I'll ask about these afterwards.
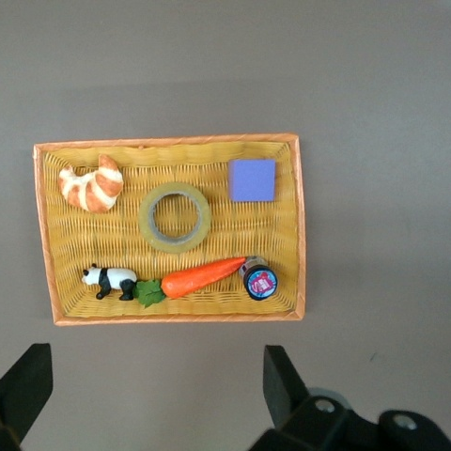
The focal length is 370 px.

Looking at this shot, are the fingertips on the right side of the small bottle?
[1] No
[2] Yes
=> 1
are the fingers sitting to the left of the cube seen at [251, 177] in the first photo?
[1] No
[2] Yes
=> 2
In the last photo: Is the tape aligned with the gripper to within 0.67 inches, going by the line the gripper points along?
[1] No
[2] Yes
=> 2
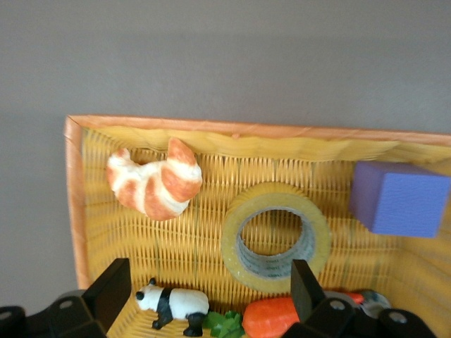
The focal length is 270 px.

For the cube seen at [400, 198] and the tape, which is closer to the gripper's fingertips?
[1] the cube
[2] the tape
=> 2
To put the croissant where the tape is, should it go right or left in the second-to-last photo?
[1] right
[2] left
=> 1
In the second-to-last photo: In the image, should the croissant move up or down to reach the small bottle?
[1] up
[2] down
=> 2
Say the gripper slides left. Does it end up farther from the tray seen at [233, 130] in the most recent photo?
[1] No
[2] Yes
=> 2
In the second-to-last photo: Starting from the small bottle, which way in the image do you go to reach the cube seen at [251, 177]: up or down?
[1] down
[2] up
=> 2
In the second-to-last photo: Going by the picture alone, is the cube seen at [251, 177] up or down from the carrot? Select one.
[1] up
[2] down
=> 1
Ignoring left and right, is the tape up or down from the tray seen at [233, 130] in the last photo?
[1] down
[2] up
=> 1
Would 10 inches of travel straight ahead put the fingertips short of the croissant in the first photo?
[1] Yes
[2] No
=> 1
